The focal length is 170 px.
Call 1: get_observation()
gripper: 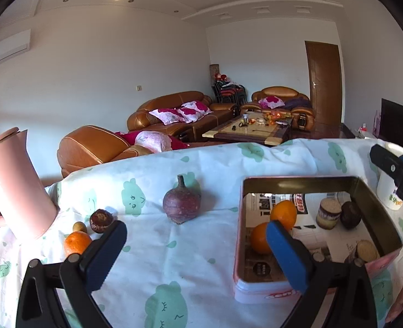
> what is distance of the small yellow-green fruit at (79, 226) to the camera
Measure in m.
approximately 0.20m
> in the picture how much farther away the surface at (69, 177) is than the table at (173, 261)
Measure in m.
approximately 0.11m
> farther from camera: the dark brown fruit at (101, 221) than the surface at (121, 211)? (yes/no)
no
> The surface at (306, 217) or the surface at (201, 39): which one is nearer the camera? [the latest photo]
the surface at (306, 217)
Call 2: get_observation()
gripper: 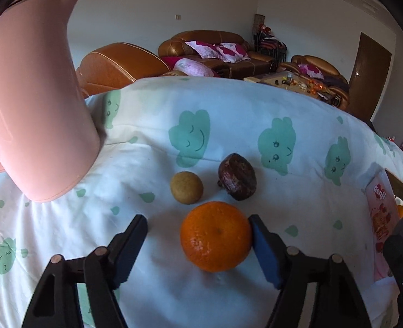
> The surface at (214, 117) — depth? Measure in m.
approximately 0.17m
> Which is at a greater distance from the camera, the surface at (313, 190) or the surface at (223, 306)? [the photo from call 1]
the surface at (313, 190)
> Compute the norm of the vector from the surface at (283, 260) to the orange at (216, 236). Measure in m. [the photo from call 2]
approximately 0.04m
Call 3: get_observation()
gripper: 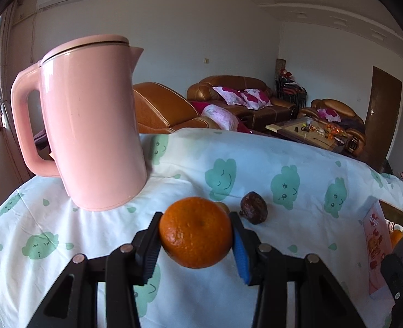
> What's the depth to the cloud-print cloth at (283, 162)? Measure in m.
approximately 0.22m
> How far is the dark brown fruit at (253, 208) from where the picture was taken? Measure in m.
approximately 0.18m
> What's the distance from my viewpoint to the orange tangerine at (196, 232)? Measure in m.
approximately 0.08m
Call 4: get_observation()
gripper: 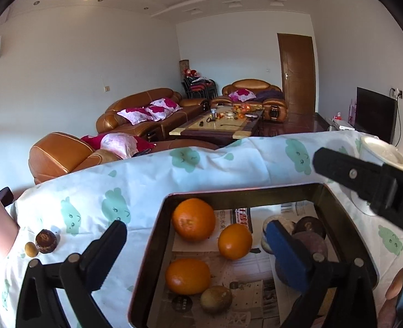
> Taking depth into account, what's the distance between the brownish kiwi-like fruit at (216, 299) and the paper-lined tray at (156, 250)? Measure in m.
approximately 0.07m
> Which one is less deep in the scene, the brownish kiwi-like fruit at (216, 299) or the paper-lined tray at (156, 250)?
the brownish kiwi-like fruit
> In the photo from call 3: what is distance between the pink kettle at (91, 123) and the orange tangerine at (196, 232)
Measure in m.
approximately 0.15m
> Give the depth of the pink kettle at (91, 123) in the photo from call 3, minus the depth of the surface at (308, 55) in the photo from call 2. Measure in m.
-2.44m
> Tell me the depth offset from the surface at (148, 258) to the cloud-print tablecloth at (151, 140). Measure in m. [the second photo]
approximately 0.08m
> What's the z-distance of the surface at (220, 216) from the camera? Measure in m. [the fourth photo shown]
approximately 0.20m
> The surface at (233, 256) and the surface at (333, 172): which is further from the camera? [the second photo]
the surface at (333, 172)
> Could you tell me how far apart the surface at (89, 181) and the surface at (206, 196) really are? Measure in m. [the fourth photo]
approximately 0.18m
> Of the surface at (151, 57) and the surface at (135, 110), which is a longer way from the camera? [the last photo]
the surface at (151, 57)
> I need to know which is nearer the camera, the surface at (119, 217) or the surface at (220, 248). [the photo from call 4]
the surface at (220, 248)
